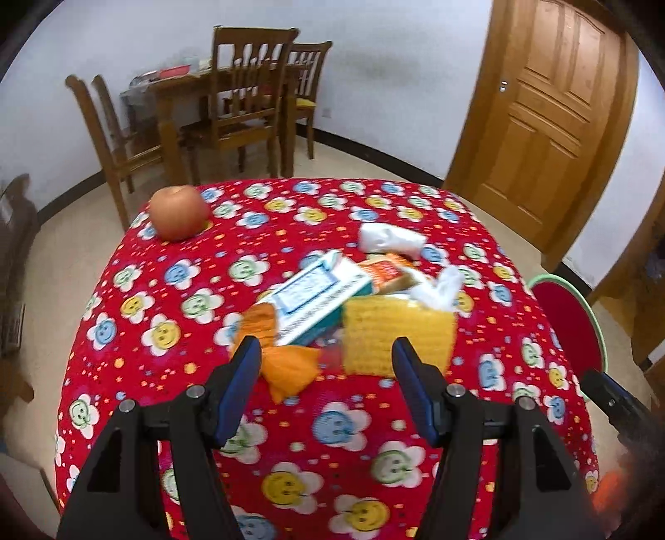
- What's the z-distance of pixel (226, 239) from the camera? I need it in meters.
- Depth: 0.275 meters.
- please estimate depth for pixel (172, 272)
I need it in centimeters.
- I'd estimate 23.3 centimeters.
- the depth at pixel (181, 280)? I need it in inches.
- Its depth is about 8.9 inches.
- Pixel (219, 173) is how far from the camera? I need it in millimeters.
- I'd estimate 1065 millimeters.
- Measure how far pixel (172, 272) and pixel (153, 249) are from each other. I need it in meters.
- They're about 0.058 meters apart.
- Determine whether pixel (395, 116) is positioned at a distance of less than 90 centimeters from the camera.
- Nope.
